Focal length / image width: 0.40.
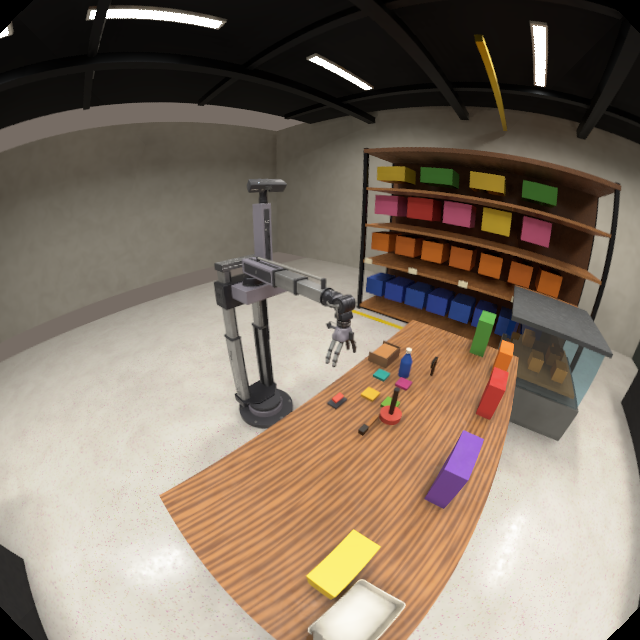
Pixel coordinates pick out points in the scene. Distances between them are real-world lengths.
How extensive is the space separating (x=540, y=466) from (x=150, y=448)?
127.00 inches

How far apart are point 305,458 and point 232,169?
24.698ft

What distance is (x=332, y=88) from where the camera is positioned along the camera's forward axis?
3.50 metres

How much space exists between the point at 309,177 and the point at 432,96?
160.84 inches

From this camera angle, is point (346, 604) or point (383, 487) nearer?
point (346, 604)

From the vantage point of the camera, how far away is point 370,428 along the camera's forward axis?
108.2 centimetres

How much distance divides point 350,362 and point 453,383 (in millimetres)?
1560

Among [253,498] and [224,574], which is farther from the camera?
[253,498]

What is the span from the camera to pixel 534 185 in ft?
6.60

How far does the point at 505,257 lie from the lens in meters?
3.06

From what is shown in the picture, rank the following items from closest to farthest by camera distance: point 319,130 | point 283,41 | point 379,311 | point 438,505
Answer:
point 438,505, point 283,41, point 379,311, point 319,130

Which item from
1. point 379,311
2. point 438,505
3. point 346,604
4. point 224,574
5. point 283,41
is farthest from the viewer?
point 379,311

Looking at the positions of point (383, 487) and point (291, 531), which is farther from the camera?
point (383, 487)

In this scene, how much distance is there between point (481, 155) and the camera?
7.033 feet

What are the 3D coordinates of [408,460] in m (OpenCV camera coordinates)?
(0.362, 0.575, 0.910)

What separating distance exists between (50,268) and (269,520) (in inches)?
262.09

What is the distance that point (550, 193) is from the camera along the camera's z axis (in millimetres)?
1905

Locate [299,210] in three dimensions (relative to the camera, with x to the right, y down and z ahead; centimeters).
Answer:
(-61.0, -325.9, 722.4)

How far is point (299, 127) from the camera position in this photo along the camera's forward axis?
19.980 feet

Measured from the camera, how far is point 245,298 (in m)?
1.52

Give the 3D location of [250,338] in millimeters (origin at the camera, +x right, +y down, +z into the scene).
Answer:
(-903, 240, 3279)

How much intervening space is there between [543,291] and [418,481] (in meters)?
2.97

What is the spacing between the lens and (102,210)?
158.52 inches
